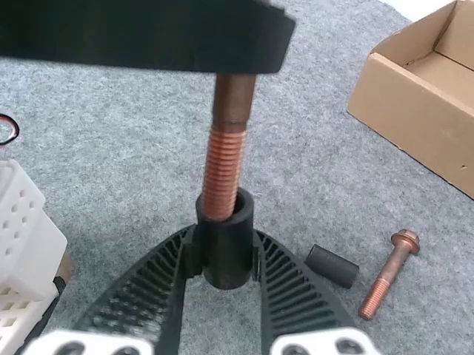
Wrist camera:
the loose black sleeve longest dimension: 3 cm
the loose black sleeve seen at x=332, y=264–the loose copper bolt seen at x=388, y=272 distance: 4 cm
